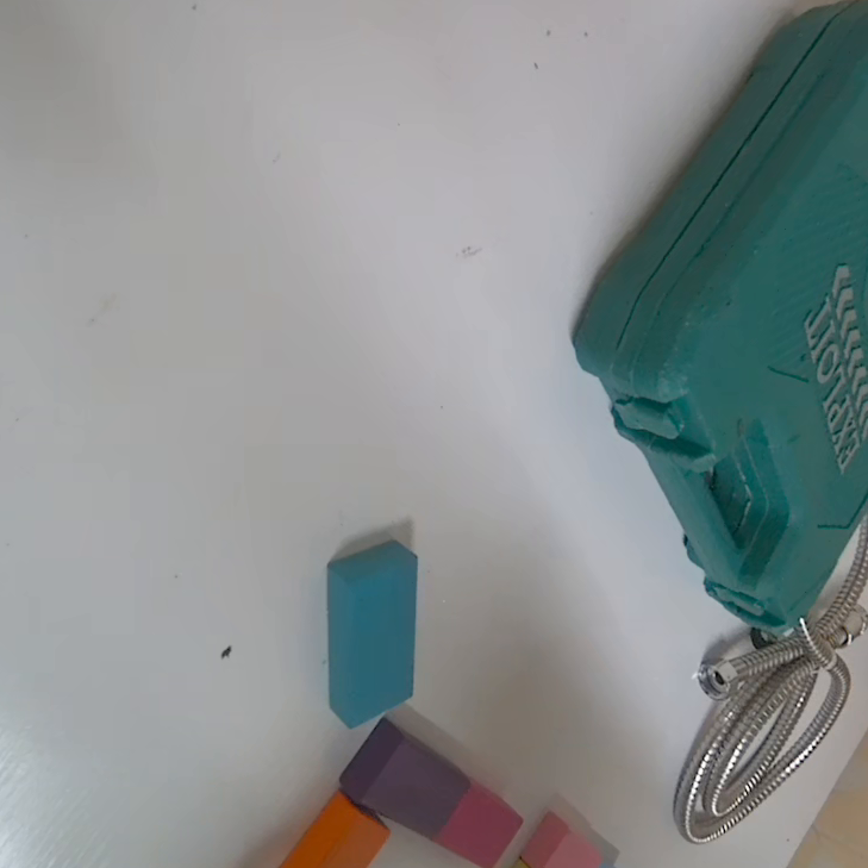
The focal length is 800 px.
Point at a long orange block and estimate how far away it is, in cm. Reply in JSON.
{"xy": [342, 842], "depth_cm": 31.0}
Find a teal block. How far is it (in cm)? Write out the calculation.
Position in the image: (373, 579)
Edges: (372, 548), (372, 718)
Size in pixels = 718 - 548 = 170 px
Physical size ~ 6.2 cm
Distance = focal length * physical size / size in pixels = 800 * 6.2 / 170 = 29.2 cm
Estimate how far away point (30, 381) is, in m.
0.194
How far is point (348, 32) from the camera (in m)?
0.218
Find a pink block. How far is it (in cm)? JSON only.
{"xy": [485, 822], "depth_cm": 36.8}
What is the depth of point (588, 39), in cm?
27.5
